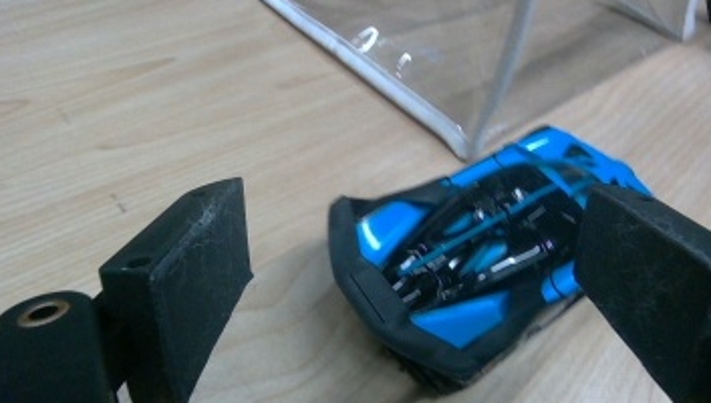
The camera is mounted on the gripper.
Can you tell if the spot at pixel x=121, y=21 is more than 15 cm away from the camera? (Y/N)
Y
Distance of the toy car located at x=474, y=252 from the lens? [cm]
13.7 cm
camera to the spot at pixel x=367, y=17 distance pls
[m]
0.296 m
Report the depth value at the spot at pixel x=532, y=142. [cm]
17.9 cm
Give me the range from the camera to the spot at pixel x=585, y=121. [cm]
24.0 cm
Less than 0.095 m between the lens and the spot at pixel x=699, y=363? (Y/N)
Y
